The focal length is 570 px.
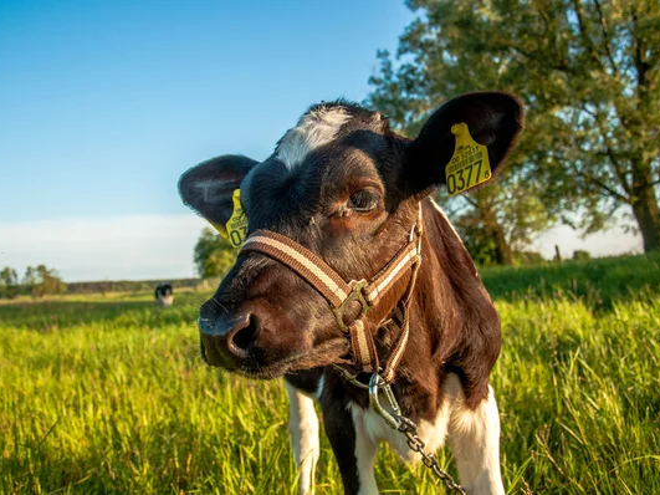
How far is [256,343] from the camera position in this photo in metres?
1.82

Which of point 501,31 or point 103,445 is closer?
point 103,445

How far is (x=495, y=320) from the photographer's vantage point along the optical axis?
9.96 feet

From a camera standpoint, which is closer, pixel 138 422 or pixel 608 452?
pixel 608 452

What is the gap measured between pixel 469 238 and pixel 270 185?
2798 cm

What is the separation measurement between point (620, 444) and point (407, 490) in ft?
3.65

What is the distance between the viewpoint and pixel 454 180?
253cm

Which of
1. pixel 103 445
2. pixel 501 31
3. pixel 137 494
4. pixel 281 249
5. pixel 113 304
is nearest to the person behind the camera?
pixel 281 249

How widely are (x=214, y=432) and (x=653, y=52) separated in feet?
70.8

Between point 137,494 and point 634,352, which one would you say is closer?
point 137,494

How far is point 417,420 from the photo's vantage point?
2.65 m

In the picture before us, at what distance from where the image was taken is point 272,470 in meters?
3.25

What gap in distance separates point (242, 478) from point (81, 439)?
62.8 inches

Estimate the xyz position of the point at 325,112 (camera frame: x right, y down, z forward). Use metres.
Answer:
(-0.02, -0.64, 2.72)

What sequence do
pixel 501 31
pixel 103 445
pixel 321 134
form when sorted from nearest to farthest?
pixel 321 134
pixel 103 445
pixel 501 31

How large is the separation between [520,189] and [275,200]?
2418 cm

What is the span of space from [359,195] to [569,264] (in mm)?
12193

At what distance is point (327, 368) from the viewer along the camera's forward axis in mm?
2969

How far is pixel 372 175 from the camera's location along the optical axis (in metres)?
2.32

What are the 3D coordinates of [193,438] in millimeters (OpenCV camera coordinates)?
(-919, 1282, 3815)

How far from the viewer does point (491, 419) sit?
2838 millimetres

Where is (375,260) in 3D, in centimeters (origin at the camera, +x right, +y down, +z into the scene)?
(18, 5, 226)

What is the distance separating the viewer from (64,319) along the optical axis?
50.2 ft
